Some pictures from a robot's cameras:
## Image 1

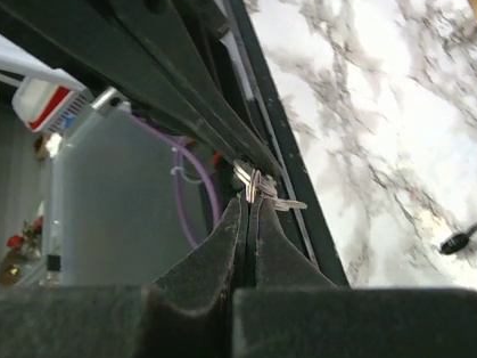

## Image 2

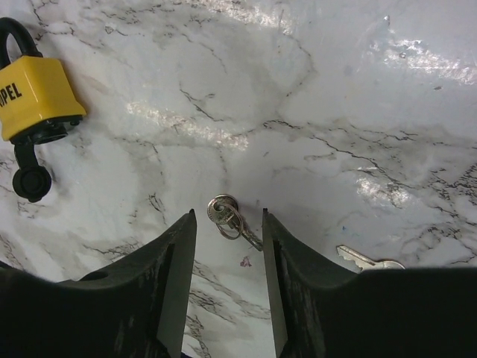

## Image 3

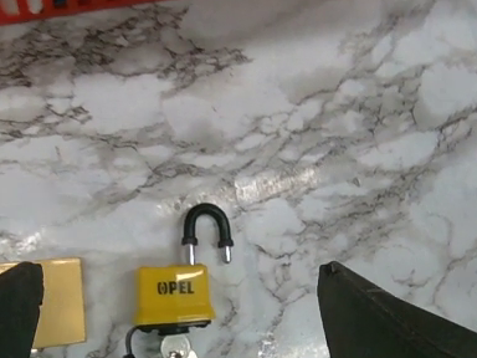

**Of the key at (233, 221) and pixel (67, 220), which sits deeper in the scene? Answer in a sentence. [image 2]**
Comparing how far the key at (233, 221) and pixel (67, 220) are from the camera, the farther is pixel (67, 220).

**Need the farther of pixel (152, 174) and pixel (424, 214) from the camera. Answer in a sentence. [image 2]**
Between pixel (152, 174) and pixel (424, 214), the object deeper in the scene is pixel (152, 174).

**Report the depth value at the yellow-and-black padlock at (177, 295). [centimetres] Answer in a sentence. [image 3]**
Seen from the camera, the yellow-and-black padlock at (177, 295) lies at a depth of 28.1 cm.

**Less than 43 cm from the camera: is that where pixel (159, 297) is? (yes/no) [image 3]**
Yes

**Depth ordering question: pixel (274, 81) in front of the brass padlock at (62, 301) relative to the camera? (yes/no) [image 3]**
No

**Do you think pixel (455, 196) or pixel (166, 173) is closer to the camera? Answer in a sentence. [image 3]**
Between pixel (455, 196) and pixel (166, 173), the one more in the foreground is pixel (166, 173).

